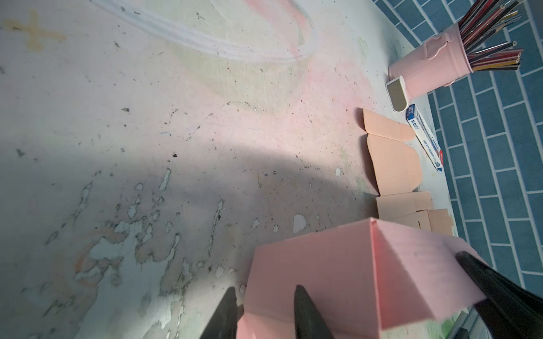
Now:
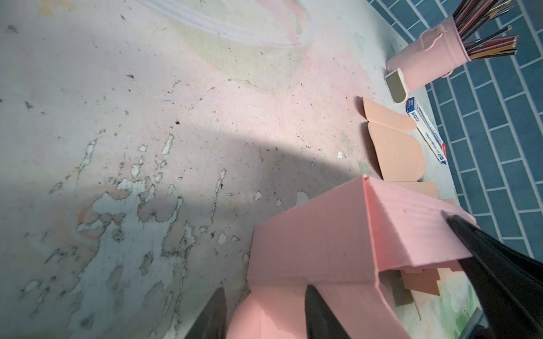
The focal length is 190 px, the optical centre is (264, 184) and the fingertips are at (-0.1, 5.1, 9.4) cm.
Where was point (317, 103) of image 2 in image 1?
[317, 120]
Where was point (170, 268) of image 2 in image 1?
[168, 307]
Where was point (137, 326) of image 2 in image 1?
out of view
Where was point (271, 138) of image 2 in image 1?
[270, 161]
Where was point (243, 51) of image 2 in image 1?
[243, 70]
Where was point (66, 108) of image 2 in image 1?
[59, 152]
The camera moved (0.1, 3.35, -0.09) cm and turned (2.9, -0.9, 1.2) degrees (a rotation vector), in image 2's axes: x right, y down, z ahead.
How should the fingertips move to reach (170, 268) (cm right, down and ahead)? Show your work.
Match in image 1: (168, 307)
Lens distortion: small
Without the rotation = (168, 307) rotated by (-2.9, 0.9, -1.2) degrees = (171, 322)
Parallax in y = 322 - 268 = 54 px
Pixels from centre = 322 - 184 = 138 px
Depth = (focal length * move down - pixels from centre * move ahead) / parallax = (190 * 3.35 - 138 * (-0.09)) / 54 = (636.5 - (-12.42)) / 54 = 648.92 / 54 = 12.0 cm
Right of the camera ≈ -5.9 cm
Down from the camera ≈ 4.9 cm
From the fingertips = (right, down, depth) - fingertips = (-5.9, 4.9, 12.0) - (-0.1, 5.1, 9.4) = (-5.8, -0.2, 2.6) cm
Between the fingers? no
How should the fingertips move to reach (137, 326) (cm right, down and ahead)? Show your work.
Match in image 1: out of view, so can't triangulate
Depth ≈ 11.2 cm
Right of the camera ≈ -7.5 cm
Down from the camera ≈ 7.8 cm
From the fingertips = (right, down, depth) - fingertips = (-7.5, 7.8, 11.2) - (-0.1, 5.1, 9.4) = (-7.4, 2.7, 1.8) cm
Between the fingers? no
